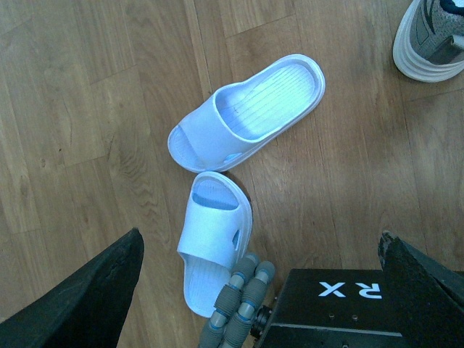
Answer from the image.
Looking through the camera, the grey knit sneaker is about 27 cm away.
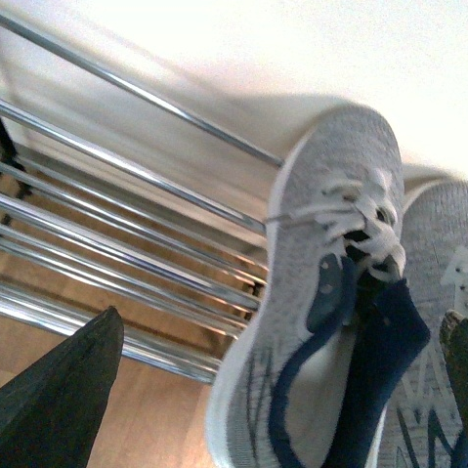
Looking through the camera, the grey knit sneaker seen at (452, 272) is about 28 cm away.
